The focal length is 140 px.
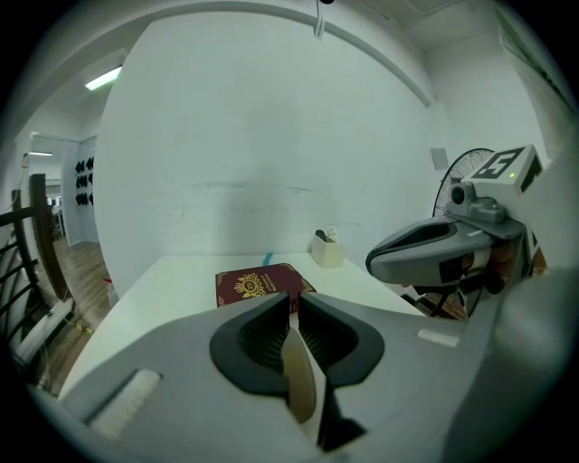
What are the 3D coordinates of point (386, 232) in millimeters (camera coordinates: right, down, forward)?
(617, 21, 786)

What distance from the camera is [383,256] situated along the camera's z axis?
0.337 feet

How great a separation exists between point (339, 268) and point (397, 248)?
43.8cm

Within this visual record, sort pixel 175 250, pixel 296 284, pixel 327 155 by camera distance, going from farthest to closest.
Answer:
1. pixel 327 155
2. pixel 175 250
3. pixel 296 284

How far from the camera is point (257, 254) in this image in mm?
553

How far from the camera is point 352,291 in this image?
1.230ft

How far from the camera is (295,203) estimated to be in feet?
1.818

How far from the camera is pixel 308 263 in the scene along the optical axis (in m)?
0.526

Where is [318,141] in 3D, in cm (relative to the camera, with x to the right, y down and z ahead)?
(11.4, -37.4, 51.5)

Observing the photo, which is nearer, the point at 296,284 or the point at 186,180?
the point at 296,284

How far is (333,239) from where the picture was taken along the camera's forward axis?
0.549 meters

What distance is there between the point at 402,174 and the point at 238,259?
107.0cm

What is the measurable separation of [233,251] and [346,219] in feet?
1.786

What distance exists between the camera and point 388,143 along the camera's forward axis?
0.627 m

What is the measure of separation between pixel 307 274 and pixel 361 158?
608mm

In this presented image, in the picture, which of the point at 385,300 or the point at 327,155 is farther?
the point at 327,155

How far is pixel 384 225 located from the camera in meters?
0.764

